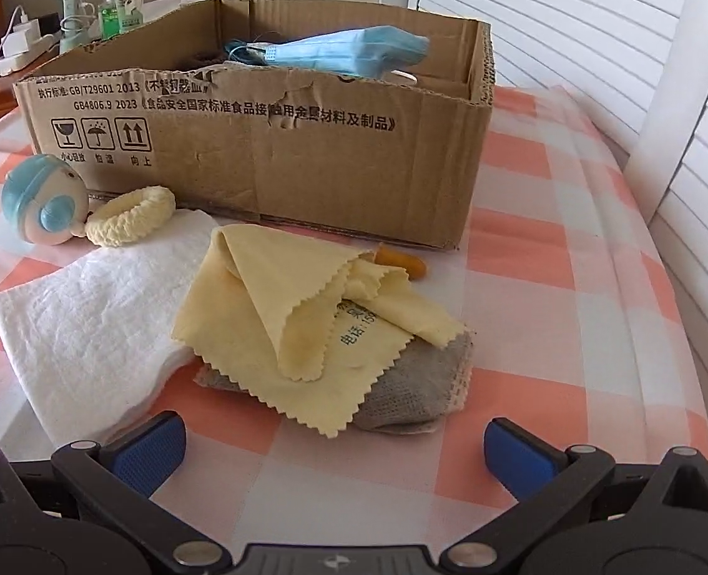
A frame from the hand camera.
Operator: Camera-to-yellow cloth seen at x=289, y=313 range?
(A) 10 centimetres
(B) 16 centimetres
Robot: (B)
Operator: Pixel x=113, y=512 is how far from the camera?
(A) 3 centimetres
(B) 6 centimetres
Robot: (B)
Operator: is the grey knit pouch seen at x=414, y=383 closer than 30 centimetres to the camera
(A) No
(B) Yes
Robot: (B)
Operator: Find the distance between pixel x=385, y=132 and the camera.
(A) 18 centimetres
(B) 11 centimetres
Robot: (A)
